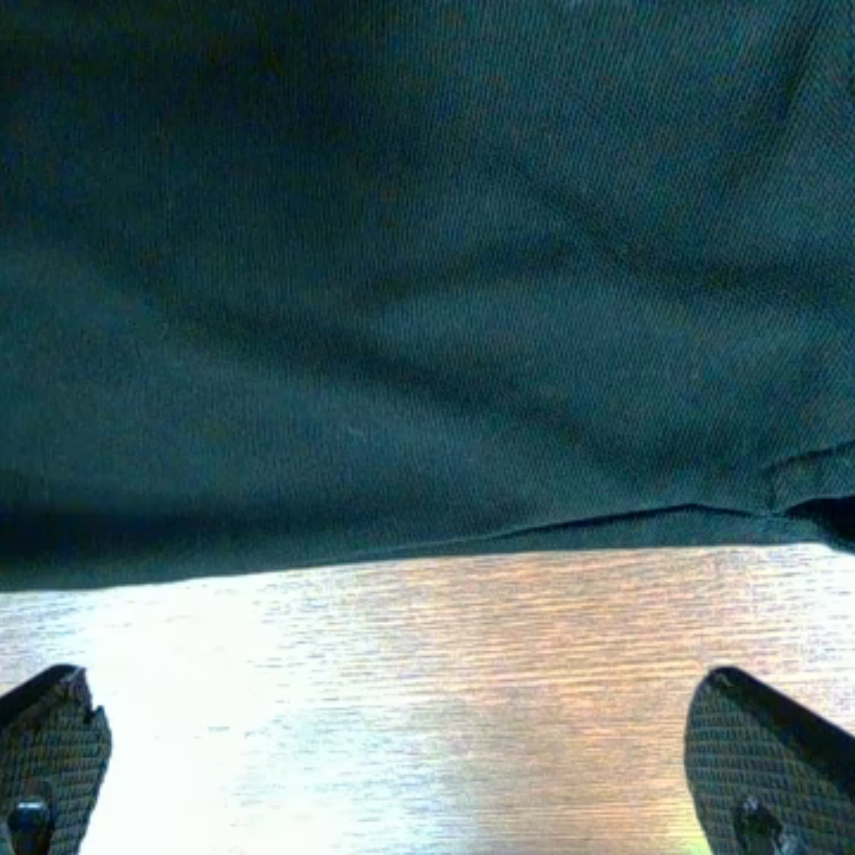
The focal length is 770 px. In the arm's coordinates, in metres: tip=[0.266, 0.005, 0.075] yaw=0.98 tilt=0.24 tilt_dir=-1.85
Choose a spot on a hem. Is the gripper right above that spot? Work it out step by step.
Hem: pixel (423, 535)
Going straight down, the gripper lands at: (483, 405)
Gap right in the picture ≈ -0.012 m
Gap up in the picture ≈ -0.036 m
Picture right, in the arm's axes = (cos(yaw), sin(yaw)) = (cos(0.98), sin(0.98)) = (0.557, 0.830)
Picture up, in the arm's axes = (-sin(yaw), cos(yaw)) = (-0.830, 0.557)
Move = gap right × picture right + gap up × picture up = -0.012 × (0.557, 0.830) + (-0.036) × (-0.830, 0.557) = (0.023, -0.030) m
New position = tip + move = (0.266, 0.005) + (0.023, -0.030) = (0.289, -0.025) m
Length of the move = √(0.023² + (-0.030)²) = 0.038 m
Lined up (within 0.02 m)? 0.038 ≥ 0.02, so no
